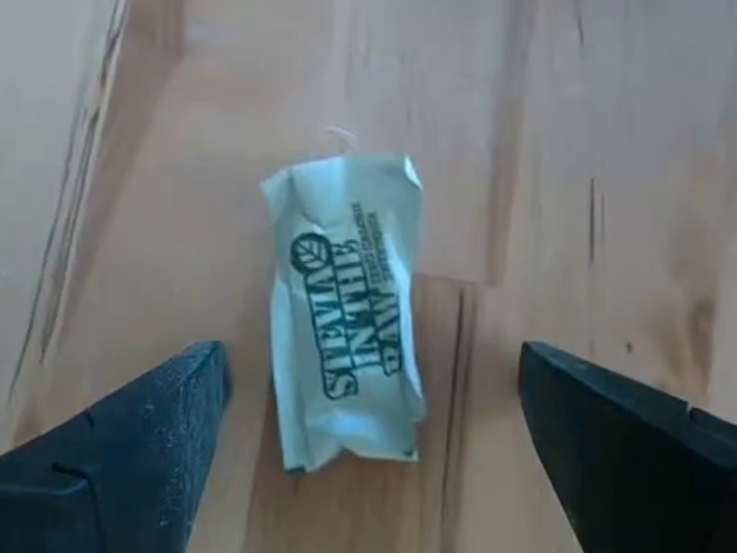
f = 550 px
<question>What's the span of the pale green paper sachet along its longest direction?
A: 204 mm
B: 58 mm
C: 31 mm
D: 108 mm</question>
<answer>B: 58 mm</answer>
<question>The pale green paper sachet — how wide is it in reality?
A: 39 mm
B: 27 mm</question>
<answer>B: 27 mm</answer>
